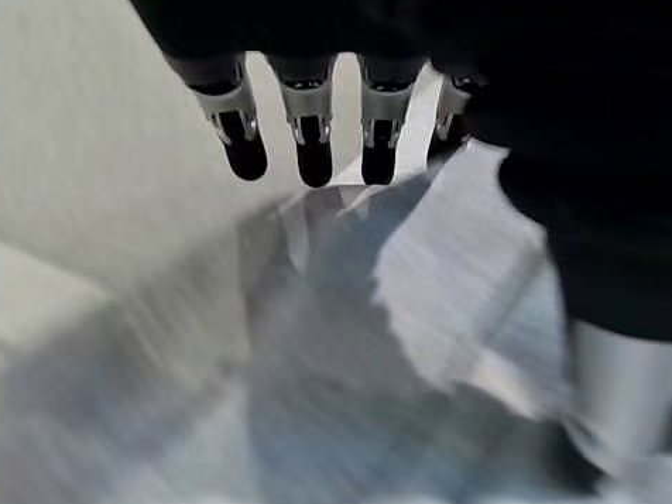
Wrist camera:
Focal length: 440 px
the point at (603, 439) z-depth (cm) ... 8.8
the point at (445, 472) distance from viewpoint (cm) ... 11.4
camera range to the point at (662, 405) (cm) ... 7.3
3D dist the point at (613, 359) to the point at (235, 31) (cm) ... 8.6
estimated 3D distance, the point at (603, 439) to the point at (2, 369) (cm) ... 17.3
